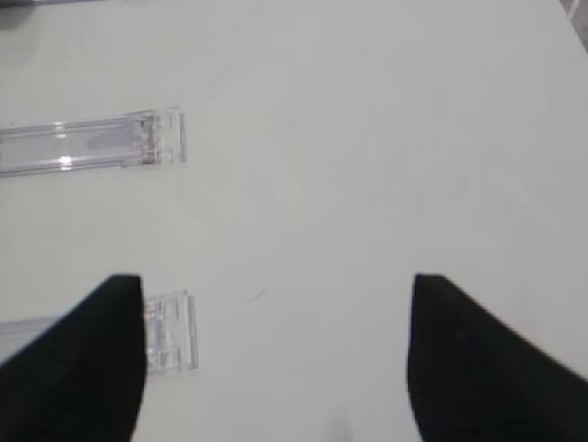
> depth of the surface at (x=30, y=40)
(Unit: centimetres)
Its depth is about 43.5 cm.
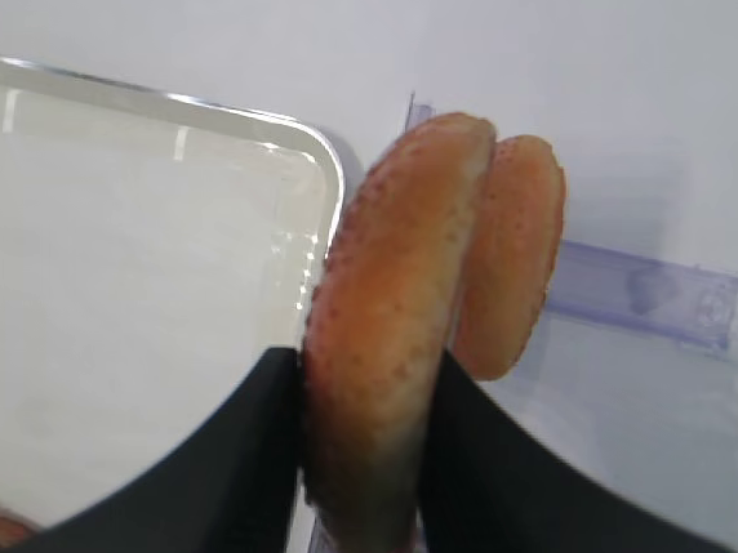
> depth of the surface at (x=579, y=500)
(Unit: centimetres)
Its depth is about 7.0 cm.
